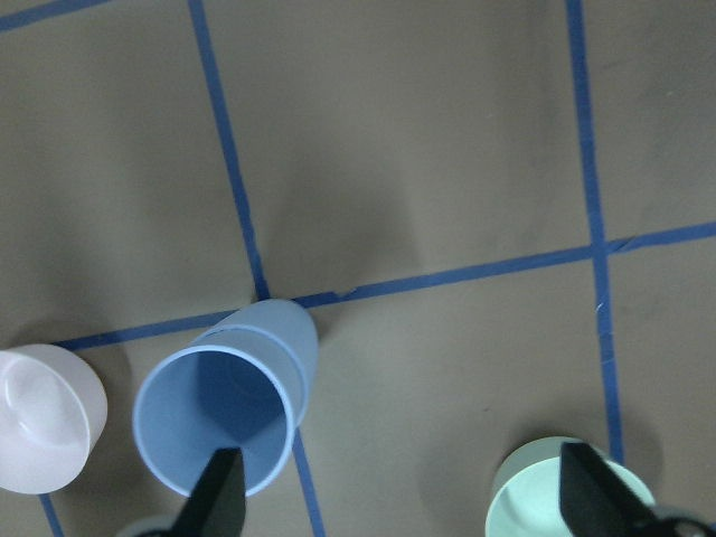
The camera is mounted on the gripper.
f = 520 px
> Which is closest to the camera between the point at (640, 508) and the point at (182, 459)?
A) the point at (182, 459)
B) the point at (640, 508)
B)
> Estimate depth: the point at (546, 225).
A) 23.2 centimeters
B) 36.4 centimeters
B)
> How far off is the point at (63, 260) from whoever took this picture?
A) 62.3 centimeters
B) 40.1 centimeters
C) 96.6 centimeters
B)
